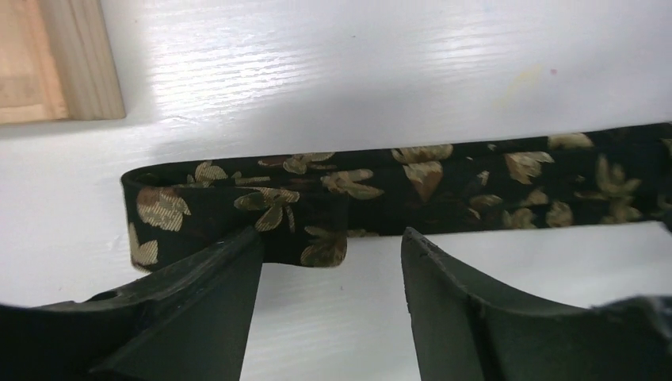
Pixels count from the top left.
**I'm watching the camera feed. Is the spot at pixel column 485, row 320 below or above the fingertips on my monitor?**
below

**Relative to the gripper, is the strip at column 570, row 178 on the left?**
no

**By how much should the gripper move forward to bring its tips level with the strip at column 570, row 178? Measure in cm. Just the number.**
5.3

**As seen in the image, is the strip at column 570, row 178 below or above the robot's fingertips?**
above

